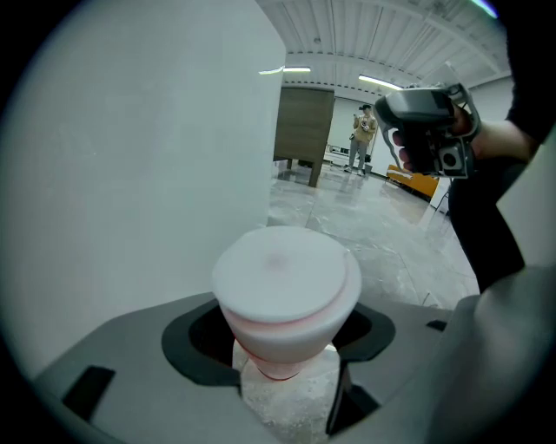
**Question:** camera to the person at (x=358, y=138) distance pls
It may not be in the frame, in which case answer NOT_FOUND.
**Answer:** 2.372 meters

